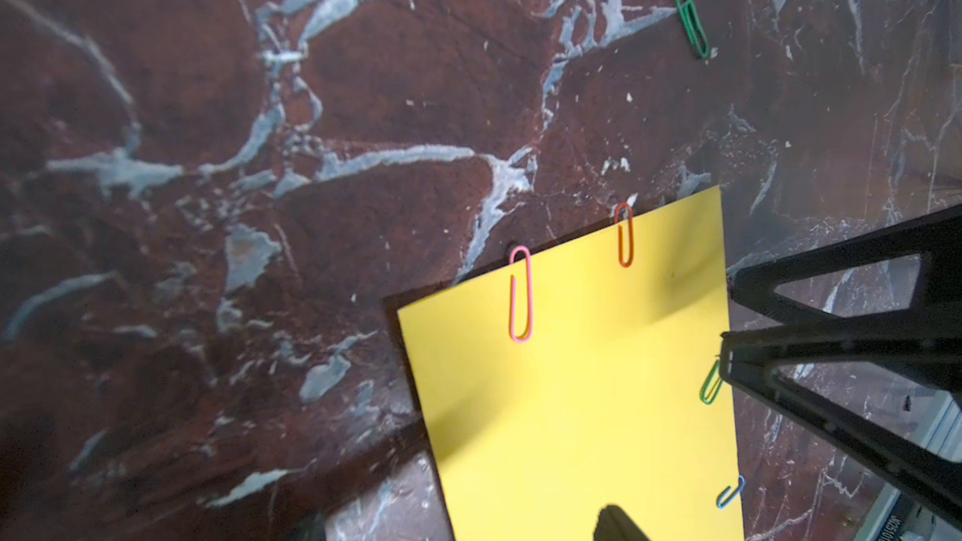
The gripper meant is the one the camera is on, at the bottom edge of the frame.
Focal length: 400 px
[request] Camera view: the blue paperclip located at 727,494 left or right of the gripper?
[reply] Right
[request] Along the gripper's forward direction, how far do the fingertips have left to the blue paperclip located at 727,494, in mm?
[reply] 76 mm
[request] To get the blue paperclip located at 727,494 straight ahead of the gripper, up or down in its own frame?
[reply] Down
